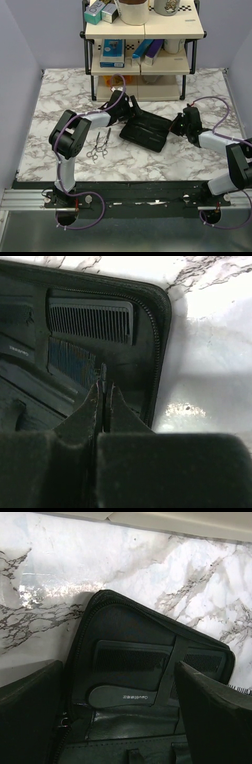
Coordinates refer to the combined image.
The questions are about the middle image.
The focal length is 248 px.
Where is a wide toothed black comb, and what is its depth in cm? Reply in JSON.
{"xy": [91, 323], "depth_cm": 17.6}
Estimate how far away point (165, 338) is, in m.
0.155
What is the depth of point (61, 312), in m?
0.190
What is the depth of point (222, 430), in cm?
15.0
